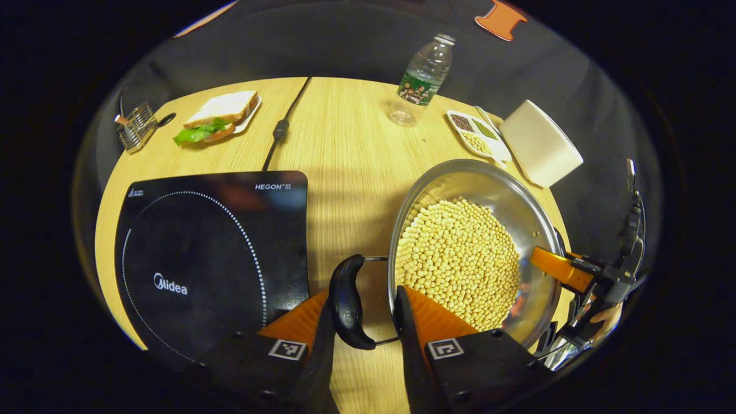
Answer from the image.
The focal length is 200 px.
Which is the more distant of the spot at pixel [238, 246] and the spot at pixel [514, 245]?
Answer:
Checking the spot at pixel [238, 246] against the spot at pixel [514, 245], the farther from the camera turns out to be the spot at pixel [514, 245].
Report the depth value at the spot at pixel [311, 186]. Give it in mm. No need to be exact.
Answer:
The image puts the spot at pixel [311, 186] at a depth of 221 mm.
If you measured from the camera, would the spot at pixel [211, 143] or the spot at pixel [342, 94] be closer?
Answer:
Of the spot at pixel [211, 143] and the spot at pixel [342, 94], the one in front from the camera's view is the spot at pixel [211, 143].
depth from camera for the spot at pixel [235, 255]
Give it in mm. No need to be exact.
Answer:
The spot at pixel [235, 255] sits 128 mm from the camera.
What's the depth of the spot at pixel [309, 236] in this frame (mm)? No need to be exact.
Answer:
The distance from the camera to the spot at pixel [309, 236] is 193 mm.
